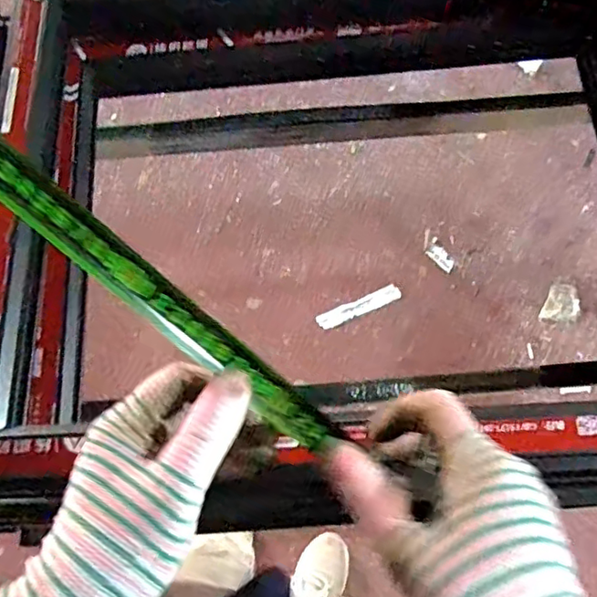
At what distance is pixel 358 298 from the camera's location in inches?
62.06

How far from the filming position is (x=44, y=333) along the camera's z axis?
0.547 metres

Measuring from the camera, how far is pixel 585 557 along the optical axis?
1.336 meters

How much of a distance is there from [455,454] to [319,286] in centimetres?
132.0

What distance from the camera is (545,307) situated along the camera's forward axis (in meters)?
1.565

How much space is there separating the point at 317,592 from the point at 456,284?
2.760 ft

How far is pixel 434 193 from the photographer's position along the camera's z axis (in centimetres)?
168.3

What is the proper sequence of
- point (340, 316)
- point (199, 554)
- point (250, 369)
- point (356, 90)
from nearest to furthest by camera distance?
1. point (250, 369)
2. point (199, 554)
3. point (340, 316)
4. point (356, 90)

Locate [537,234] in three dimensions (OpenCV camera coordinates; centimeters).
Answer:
(66.5, -17.9, 164.3)

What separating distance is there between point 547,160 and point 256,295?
93.0 centimetres

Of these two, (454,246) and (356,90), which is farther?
(356,90)

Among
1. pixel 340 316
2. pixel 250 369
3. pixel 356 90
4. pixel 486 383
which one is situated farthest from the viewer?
pixel 356 90

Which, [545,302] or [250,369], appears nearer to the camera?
[250,369]

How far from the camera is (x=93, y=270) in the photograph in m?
0.278

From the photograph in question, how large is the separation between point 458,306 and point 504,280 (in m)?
0.147

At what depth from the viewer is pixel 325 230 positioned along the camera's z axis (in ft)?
5.483

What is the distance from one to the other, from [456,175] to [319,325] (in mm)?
601

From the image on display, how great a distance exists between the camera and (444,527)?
0.866 ft

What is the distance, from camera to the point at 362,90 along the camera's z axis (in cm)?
183.8

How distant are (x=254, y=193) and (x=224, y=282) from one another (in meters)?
0.291

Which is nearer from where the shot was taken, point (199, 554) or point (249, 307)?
point (199, 554)

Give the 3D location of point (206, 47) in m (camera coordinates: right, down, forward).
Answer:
(-0.104, -0.285, 0.668)

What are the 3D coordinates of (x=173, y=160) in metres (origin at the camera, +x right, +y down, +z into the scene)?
(-0.364, -0.404, 1.723)
